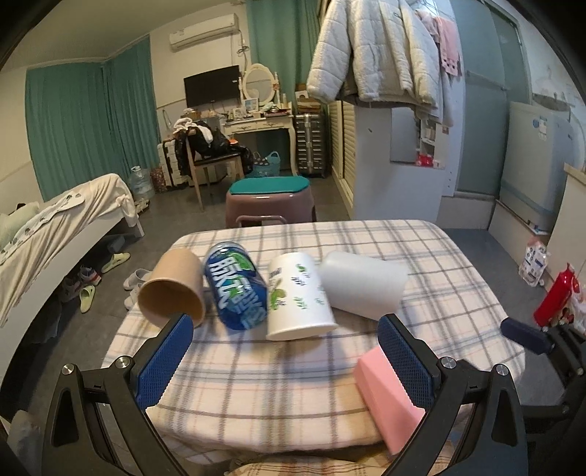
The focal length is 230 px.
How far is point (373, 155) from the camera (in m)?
1.083
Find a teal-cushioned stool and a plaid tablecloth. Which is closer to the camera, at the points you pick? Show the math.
Teal-cushioned stool: pixel (269, 201), depth ≈ 75.4 cm
Plaid tablecloth: pixel (300, 373), depth ≈ 20.9 cm
Comparison: 20.9 < 75.4
Closer to the camera: plaid tablecloth
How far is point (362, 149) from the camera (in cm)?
107.0
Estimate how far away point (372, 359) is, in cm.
16.8
